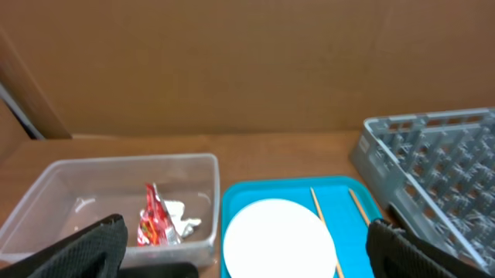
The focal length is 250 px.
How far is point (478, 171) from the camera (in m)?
0.541
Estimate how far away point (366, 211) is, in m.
0.498
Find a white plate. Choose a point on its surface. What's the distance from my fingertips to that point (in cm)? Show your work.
Where the fingertips would meet: pixel (245, 228), depth ~ 9.5 cm
White plate: pixel (279, 245), depth ~ 44.2 cm
Ahead = object depth - fingertip depth = 44.2 - 9.5 = 34.7 cm
Right of the fingertips ~ 5.6 cm
Down from the fingertips ~ 15.4 cm
Total distance = sqrt(ahead**2 + right**2 + down**2) = sqrt(34.7**2 + 5.6**2 + 15.4**2) = 38.4 cm
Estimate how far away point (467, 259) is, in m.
0.345
